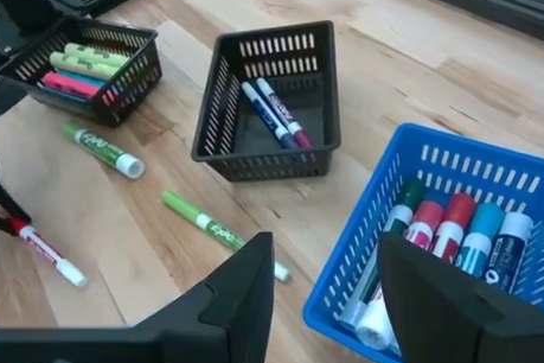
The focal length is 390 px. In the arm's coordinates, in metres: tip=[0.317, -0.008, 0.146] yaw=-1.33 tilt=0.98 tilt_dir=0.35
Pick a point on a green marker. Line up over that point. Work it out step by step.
Green marker: at (176, 202)
Spot straight below the gripper: (343, 335)
Error right in the picture ≈ -0.134 m
Error up in the picture ≈ 0.122 m
Picture right, in the arm's axes = (cos(yaw), sin(yaw)) = (cos(-1.33), sin(-1.33)) = (0.238, -0.971)
Picture up, in the arm's axes = (-sin(yaw), cos(yaw)) = (0.971, 0.238)
Move = error right × picture right + error up × picture up = -0.134 × (0.238, -0.971) + 0.122 × (0.971, 0.238) = (0.087, 0.159) m
Target = tip + move = (0.317, -0.008) + (0.087, 0.159) = (0.404, 0.151) m
Length of the move = √(0.087² + 0.159²) = 0.181 m
Already lined up (within 0.02 m)? 0.181 ≥ 0.02, so no
